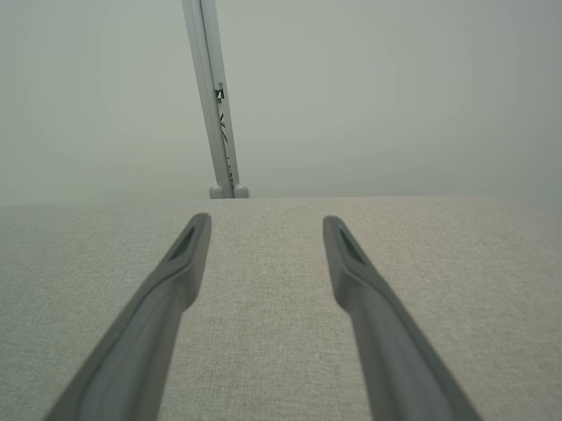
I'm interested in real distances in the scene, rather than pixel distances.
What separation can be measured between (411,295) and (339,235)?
0.693 feet

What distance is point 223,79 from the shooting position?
0.623 m

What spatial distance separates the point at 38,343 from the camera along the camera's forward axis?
232 mm

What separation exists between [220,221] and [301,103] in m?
0.378

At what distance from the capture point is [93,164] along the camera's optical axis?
0.762 meters

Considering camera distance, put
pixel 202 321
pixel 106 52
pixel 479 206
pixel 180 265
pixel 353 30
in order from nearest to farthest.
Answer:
pixel 180 265, pixel 202 321, pixel 479 206, pixel 353 30, pixel 106 52

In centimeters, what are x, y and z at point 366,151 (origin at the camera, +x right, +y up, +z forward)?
(20.3, 14.2, 68.5)

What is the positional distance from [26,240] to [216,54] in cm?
49.2

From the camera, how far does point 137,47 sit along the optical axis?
1.960 ft

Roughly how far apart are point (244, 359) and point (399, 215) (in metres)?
0.276

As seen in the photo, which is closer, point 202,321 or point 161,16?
point 202,321

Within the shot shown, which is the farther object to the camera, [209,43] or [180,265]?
[209,43]

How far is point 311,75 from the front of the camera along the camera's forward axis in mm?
605

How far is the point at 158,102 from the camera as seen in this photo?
2.161 feet

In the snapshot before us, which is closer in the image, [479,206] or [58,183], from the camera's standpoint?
[479,206]

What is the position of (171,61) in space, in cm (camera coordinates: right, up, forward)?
(-24.3, 33.2, 60.8)

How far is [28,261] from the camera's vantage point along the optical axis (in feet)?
1.084

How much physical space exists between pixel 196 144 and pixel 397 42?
19.63 inches

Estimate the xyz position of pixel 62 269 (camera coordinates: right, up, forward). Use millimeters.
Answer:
(-253, -69, 312)

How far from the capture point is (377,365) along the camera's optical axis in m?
0.062

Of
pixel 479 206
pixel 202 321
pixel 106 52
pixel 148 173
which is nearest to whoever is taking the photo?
pixel 202 321

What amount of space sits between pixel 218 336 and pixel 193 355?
2.4 centimetres

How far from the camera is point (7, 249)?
1.168ft
